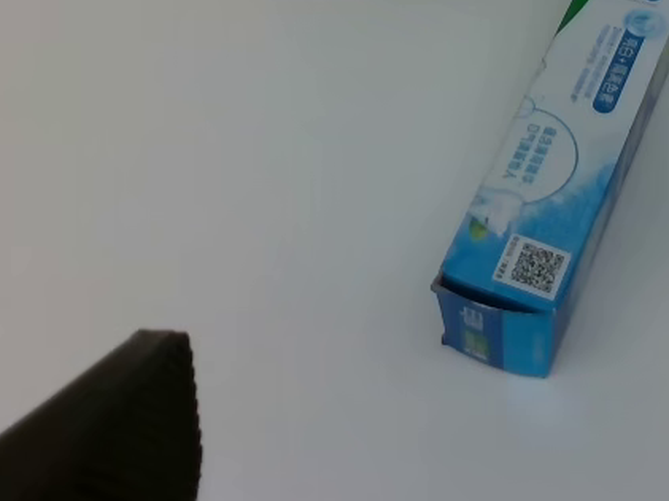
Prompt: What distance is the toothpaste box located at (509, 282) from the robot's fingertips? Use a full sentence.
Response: The toothpaste box located at (509, 282) lies roughly 188 mm from the fingertips.

